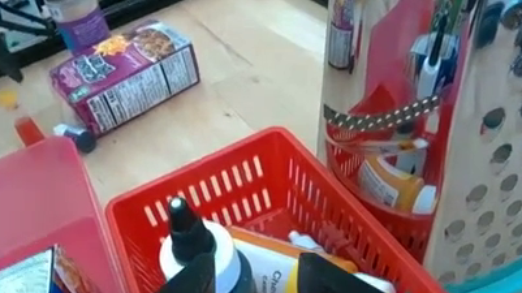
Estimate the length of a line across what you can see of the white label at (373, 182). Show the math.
True size ≈ 2.1 cm
Edges: (359, 169), (395, 203)
Size in pixels = √((395 − 359)² + (203 − 169)²) = 50 px
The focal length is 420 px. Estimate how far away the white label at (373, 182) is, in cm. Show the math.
Distance = focal length × true size / size in pixels = 420 × 2.1 / 50 = 17.6 cm
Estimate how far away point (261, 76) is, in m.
0.38
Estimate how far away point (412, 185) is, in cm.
16.6
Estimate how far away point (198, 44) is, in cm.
43.9
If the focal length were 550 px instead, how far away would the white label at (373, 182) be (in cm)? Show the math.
Distance = focal length × true size / size in pixels = 550 × 2.1 / 50 = 23.1 cm
